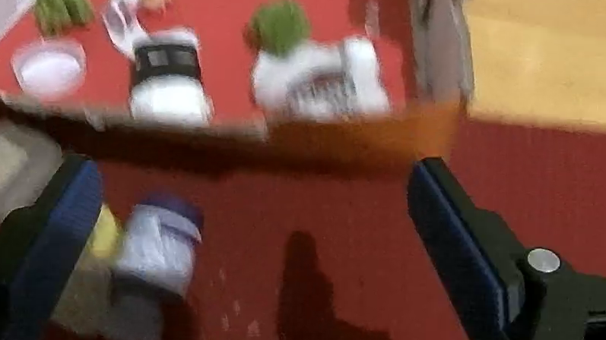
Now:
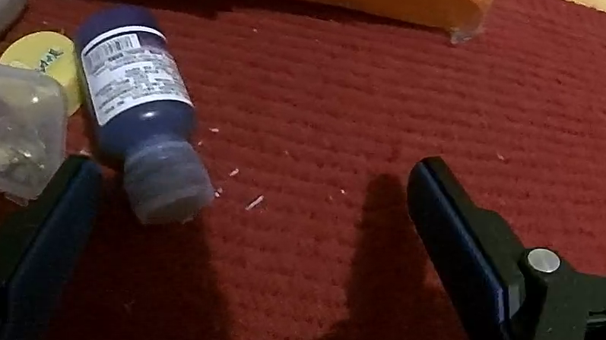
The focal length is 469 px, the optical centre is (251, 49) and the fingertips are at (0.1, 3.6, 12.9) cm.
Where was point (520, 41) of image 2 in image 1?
[486, 174]
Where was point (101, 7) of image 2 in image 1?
[128, 173]
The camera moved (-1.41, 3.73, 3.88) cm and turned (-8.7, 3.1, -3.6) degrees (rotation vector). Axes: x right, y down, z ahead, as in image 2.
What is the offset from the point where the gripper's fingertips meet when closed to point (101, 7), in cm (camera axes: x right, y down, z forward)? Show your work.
Same point in image 1: (128, 173)
Lens distortion: too large to triangulate
Depth by eye: about 16.5 cm
Right of the camera: about -5.5 cm
Down from the camera: about -1.5 cm
From the fingertips = (right, down, depth) - fingertips = (-5.5, -1.5, 16.5) - (0.1, 3.6, 12.9) = (-5.6, -5.1, 3.6) cm
Is that point where the fingertips would close? no
